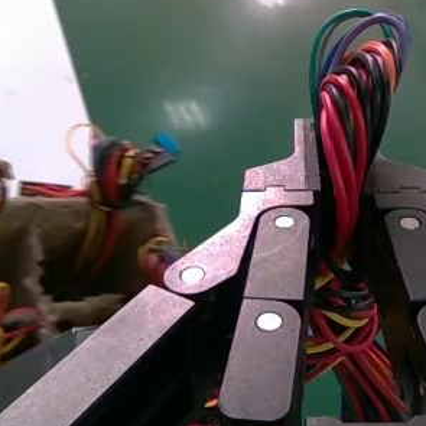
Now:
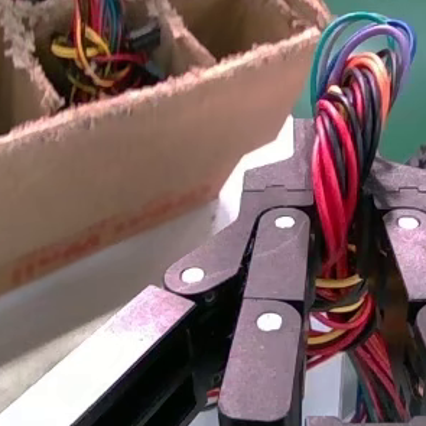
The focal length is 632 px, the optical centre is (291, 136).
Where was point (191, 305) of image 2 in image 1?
on the gripper
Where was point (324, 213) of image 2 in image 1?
moved
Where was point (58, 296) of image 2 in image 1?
out of view
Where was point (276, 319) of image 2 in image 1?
on the gripper
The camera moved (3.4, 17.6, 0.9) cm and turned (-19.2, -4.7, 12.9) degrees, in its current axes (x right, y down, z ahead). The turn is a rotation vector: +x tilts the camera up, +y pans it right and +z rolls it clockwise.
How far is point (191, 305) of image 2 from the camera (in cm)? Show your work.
In image 1: it moves with the camera, so can't triangulate
Estimated depth ~ 9.4 cm
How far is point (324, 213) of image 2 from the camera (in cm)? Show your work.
In image 1: it moved, so can't triangulate
Estimated depth ~ 12.7 cm
